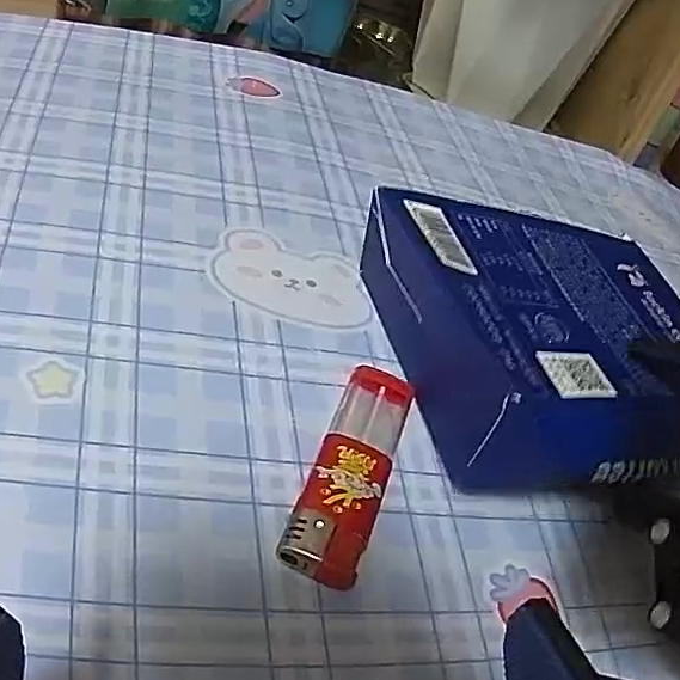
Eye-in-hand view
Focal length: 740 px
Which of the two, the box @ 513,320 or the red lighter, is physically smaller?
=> the red lighter
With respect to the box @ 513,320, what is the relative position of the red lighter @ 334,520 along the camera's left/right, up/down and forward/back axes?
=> 67 mm to the left / 62 mm down / 37 mm back
